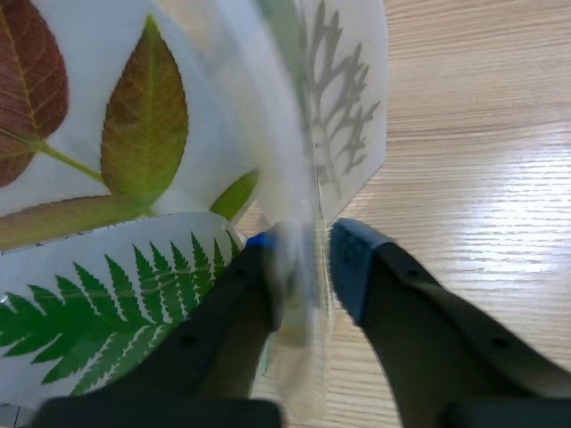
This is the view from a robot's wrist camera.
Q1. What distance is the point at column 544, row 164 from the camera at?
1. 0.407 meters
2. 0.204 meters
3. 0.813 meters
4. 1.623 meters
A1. 2

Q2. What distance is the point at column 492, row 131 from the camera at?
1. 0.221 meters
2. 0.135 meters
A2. 1

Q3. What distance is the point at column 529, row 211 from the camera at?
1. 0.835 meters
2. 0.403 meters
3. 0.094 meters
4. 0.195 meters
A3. 4

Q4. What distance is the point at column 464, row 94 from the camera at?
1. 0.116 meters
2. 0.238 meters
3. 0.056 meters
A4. 2

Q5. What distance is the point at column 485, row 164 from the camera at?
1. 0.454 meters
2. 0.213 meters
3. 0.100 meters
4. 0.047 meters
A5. 2

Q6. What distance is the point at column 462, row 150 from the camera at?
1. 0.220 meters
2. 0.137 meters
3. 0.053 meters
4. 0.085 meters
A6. 1

